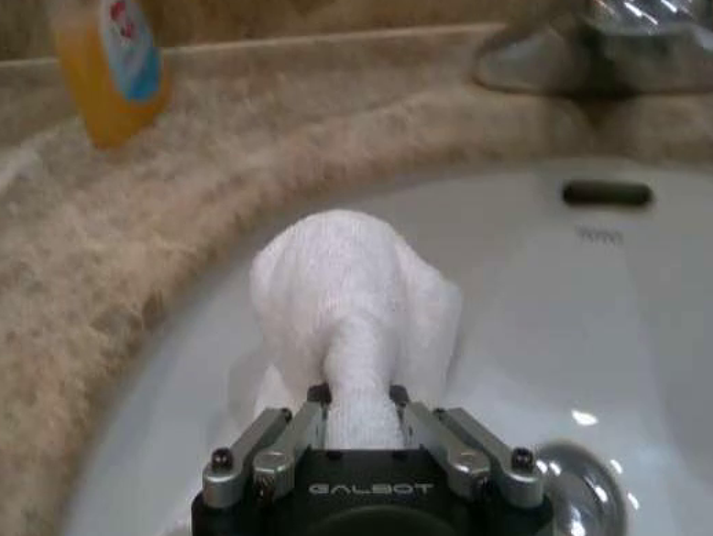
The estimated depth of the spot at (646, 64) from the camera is 239 mm.
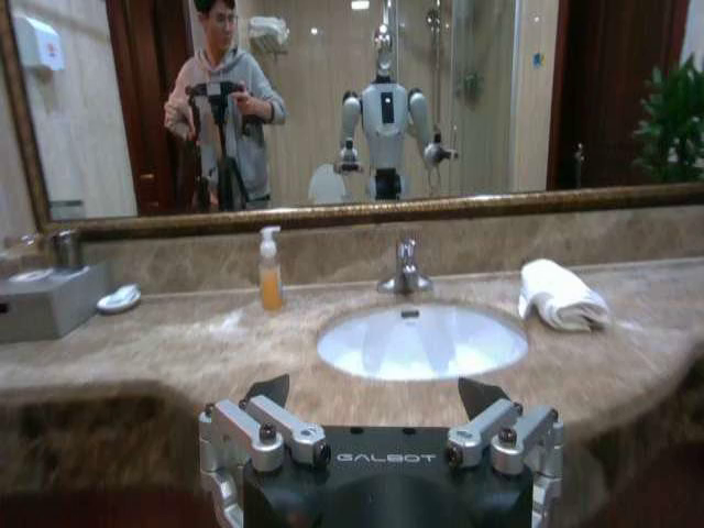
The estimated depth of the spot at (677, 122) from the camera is 1095 mm.
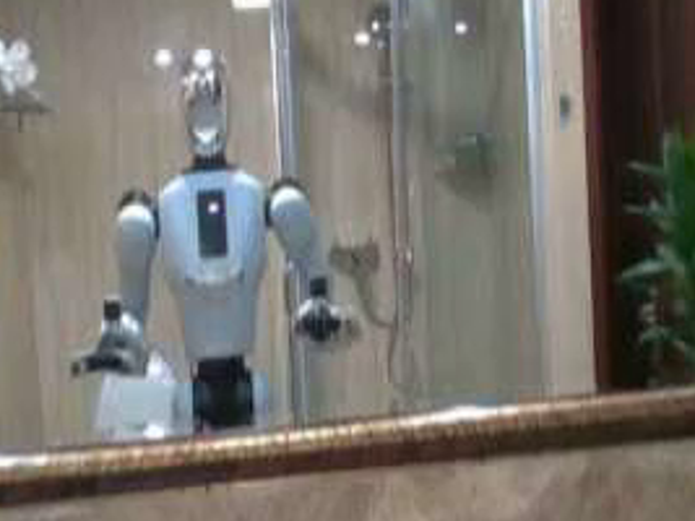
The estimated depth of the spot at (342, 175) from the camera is 3292 mm.
